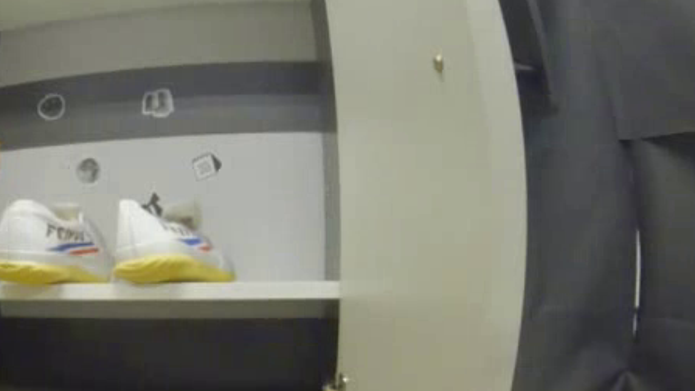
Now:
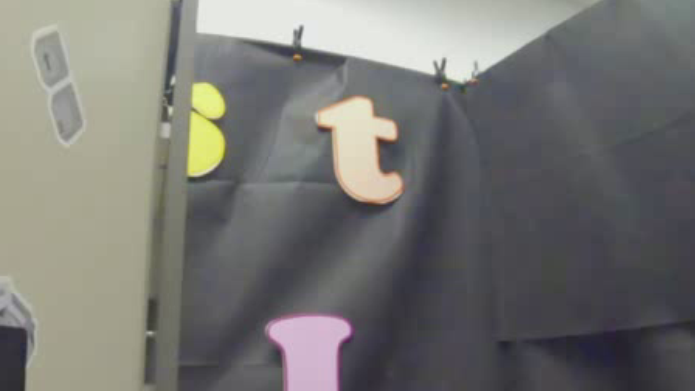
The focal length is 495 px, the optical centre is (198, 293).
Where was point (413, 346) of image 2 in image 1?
[547, 142]
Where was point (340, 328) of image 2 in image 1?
hidden
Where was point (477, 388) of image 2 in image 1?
[606, 186]
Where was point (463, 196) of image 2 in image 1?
[569, 18]
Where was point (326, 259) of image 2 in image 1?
hidden
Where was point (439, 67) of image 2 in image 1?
out of view
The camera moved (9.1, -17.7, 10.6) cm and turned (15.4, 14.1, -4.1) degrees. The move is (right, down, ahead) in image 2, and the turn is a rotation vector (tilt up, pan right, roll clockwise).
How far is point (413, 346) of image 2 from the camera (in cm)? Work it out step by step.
Match in image 1: (547, 142)
Lens distortion: too large to triangulate
Estimated depth: about 86.9 cm
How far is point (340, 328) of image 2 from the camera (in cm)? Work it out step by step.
Match in image 1: hidden, so can't triangulate
Estimated depth: about 86.7 cm
